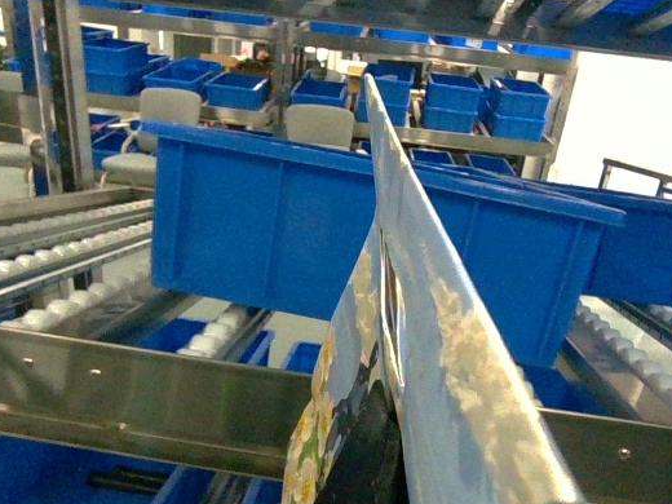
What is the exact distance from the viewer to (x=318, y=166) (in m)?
0.511

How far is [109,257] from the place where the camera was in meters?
0.878

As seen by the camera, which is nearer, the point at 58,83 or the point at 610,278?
the point at 610,278

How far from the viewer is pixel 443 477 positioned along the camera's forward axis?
0.211 ft

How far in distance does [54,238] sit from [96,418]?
0.620m

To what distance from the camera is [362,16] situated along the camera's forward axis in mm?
1109

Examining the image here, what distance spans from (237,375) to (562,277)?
32.6 centimetres

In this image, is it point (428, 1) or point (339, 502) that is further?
point (428, 1)

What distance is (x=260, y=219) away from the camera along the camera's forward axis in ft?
1.742

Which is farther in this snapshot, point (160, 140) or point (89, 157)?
point (89, 157)

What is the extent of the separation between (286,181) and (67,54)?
32.72 inches

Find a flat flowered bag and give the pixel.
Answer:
[442, 345]

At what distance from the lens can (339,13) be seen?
111.3cm

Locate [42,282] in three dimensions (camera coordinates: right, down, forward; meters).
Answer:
(-0.405, 0.043, 0.724)

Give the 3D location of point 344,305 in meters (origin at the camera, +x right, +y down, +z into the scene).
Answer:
(0.003, 0.016, 0.152)

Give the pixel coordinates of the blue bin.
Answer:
(314, 242)

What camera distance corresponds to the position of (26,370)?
1.415 feet

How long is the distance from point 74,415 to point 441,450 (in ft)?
1.484

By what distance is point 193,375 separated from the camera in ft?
1.351
